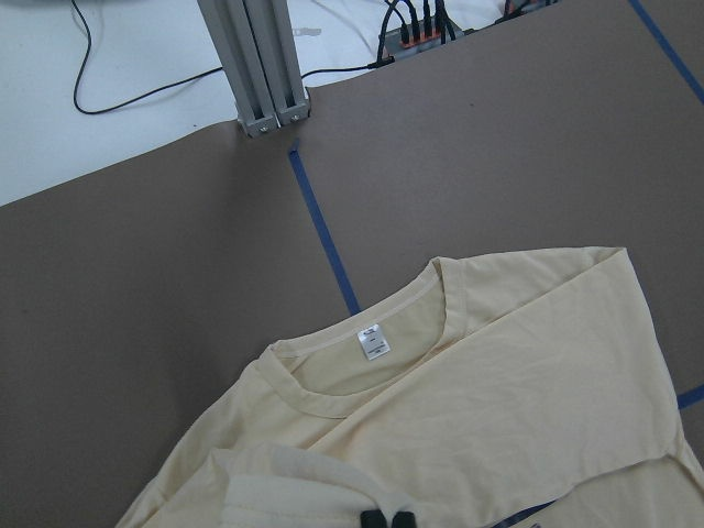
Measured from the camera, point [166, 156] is 19.8in away.
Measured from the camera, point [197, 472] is 15.8in away.
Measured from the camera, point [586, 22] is 21.1in away.
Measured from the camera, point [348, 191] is 19.1in away.
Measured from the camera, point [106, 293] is 18.2in away.
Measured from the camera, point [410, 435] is 16.3in away.
